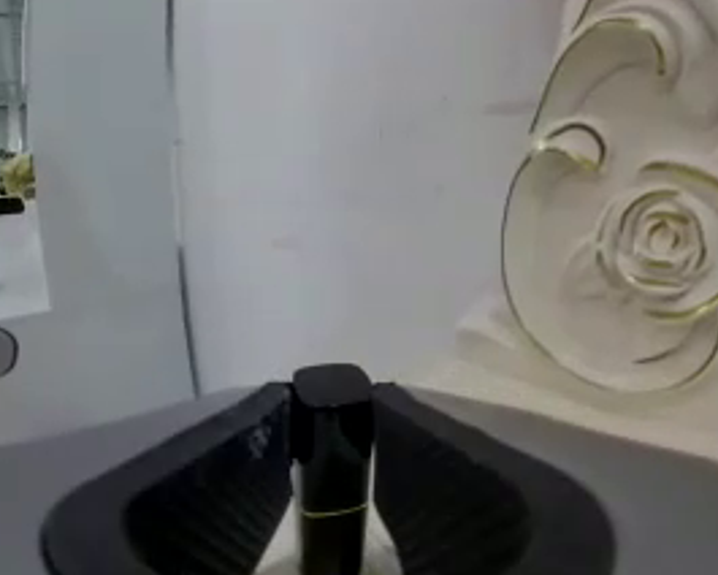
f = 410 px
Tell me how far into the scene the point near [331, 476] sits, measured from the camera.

11.5 cm

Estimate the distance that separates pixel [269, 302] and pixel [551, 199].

40.1 cm

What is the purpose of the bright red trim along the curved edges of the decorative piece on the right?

The trim on that piece is gold-coloured rather than red.

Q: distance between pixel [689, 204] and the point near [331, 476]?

16.4 cm

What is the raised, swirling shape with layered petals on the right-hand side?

A sculpted rose.

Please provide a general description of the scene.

A black gripper at the bottom of the view holds a dark, upright object with a thin shiny band. Pale, plain surfaces fill much of the background, and an ornate cream-coloured piece with raised decoration stands on the right.

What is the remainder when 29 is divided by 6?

The remainder is 5.

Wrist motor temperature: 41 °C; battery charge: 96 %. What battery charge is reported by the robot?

96 %.

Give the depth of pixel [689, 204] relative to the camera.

14.0 cm

